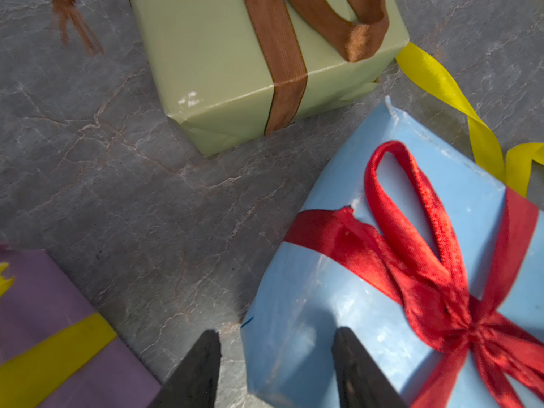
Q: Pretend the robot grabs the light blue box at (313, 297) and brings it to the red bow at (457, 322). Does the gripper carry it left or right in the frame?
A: Right
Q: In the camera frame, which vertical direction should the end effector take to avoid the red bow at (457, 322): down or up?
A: Down
